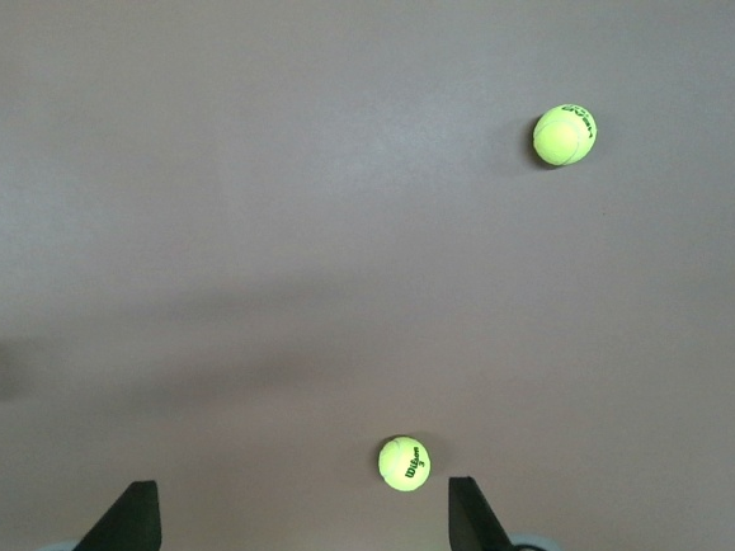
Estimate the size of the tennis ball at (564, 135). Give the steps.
True size: about 6.3 cm
Edge pixels: (555, 108), (573, 161)
Size in the image = sqrt((573 - 555)^2 + (161 - 108)^2) = 56 px
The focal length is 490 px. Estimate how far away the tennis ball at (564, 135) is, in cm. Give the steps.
Depth = focal length * true size / size in the image = 490 * 6.3 / 56 = 55.1 cm
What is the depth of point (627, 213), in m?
0.618
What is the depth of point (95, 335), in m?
0.659
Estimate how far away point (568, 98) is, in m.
0.589
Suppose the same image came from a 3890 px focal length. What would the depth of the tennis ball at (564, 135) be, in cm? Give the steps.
Depth = focal length * true size / size in the image = 3890 * 6.3 / 56 = 437.6 cm
